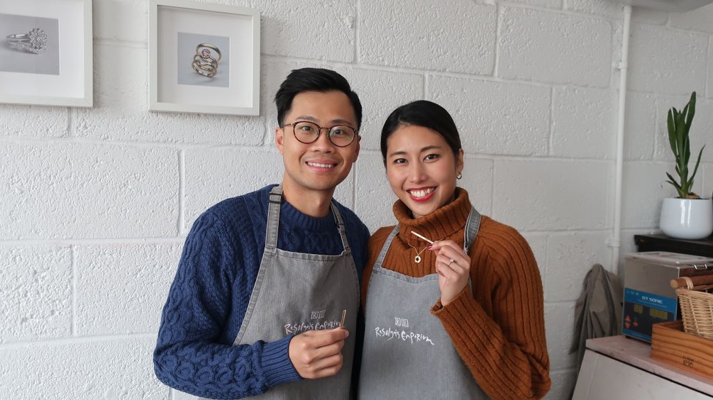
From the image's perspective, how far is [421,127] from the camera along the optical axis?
1.22 m

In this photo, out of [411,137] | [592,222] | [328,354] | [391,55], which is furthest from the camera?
[592,222]

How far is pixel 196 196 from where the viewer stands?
4.80 ft

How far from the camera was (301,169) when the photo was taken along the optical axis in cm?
115

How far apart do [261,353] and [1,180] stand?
2.75 feet

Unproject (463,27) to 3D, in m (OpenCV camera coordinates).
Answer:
(0.35, -0.57, 1.72)

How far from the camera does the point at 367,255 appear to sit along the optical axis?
1367 mm

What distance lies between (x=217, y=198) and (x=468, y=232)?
72cm

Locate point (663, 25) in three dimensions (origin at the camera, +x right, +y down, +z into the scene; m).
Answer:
(1.17, -0.67, 2.01)

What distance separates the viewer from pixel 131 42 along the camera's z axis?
4.53 ft

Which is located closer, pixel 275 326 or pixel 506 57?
pixel 275 326

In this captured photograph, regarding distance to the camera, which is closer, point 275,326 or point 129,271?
point 275,326

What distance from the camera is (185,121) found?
1.44 m

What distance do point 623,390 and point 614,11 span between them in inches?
51.8

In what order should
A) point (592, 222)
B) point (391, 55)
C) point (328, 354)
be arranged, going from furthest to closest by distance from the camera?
point (592, 222) > point (391, 55) > point (328, 354)

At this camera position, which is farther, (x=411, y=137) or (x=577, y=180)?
(x=577, y=180)

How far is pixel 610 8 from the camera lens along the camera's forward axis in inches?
75.5

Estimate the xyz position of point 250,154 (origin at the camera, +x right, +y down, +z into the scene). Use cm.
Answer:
(-31, -13, 151)

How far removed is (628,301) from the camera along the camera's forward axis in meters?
1.79

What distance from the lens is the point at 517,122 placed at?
1815 mm

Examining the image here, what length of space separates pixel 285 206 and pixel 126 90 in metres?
0.58

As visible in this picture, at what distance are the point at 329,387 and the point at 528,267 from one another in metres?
0.53

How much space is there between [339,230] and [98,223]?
2.15ft
